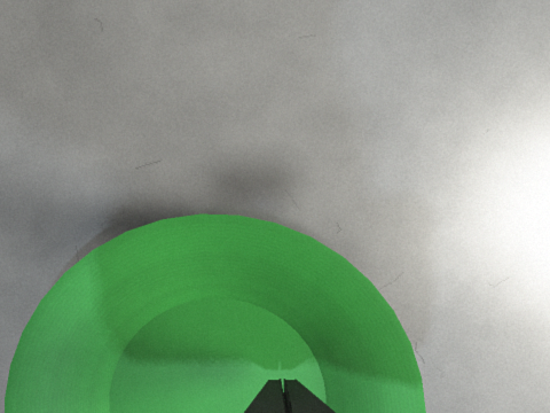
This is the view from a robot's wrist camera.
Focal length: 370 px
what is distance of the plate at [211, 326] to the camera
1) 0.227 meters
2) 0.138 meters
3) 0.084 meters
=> 2
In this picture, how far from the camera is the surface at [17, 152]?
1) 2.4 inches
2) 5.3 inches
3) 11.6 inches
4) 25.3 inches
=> 2
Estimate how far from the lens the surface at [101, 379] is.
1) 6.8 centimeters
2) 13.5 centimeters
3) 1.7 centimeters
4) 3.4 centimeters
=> 2
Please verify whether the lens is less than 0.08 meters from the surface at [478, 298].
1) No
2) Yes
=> 1
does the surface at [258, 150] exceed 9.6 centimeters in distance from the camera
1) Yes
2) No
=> 1
